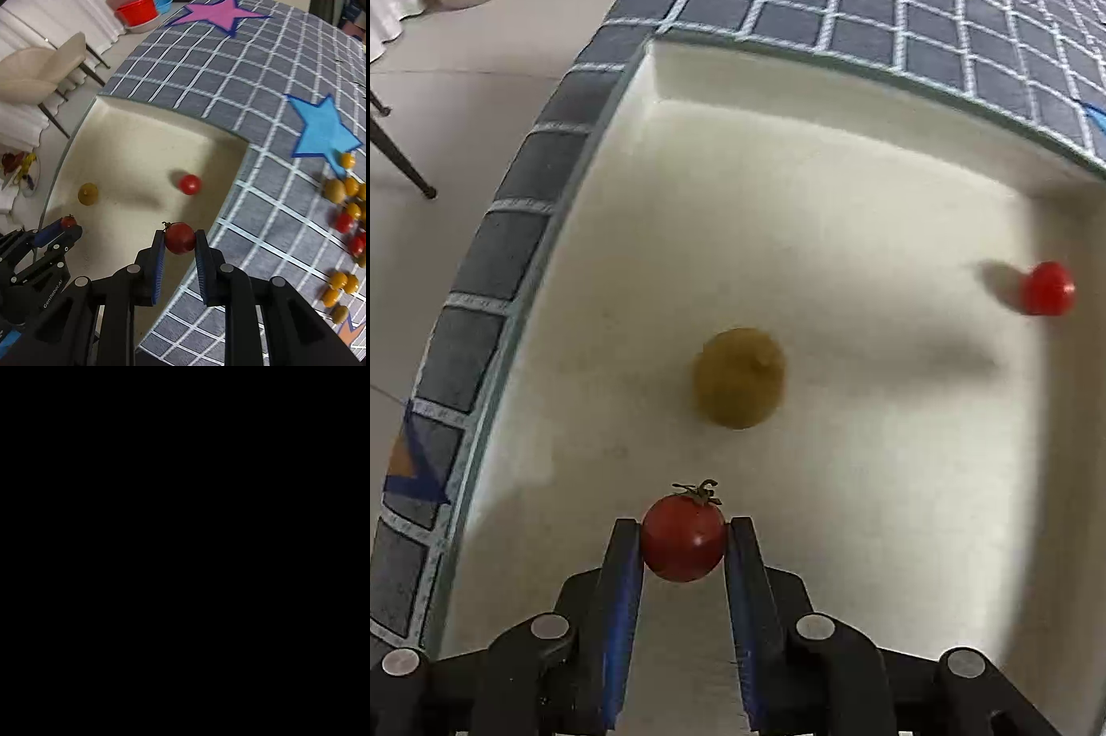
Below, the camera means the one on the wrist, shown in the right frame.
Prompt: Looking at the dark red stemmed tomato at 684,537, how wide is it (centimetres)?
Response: 2.1 cm

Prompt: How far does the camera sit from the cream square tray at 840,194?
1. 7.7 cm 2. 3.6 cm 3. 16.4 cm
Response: 3.

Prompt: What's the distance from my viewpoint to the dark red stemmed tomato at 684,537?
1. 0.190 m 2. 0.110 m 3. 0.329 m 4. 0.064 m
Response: 2.

